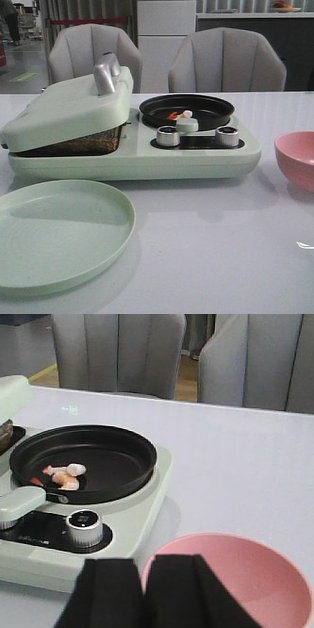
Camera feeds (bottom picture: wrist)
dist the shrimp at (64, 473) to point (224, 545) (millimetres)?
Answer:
approximately 186 millimetres
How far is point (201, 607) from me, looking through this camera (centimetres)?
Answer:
approximately 9.2 centimetres
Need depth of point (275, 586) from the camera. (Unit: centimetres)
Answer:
approximately 41.9 centimetres
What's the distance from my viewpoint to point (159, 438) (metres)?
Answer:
approximately 0.760 metres
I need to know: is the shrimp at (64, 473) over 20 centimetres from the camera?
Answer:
yes
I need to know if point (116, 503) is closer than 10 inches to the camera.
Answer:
no
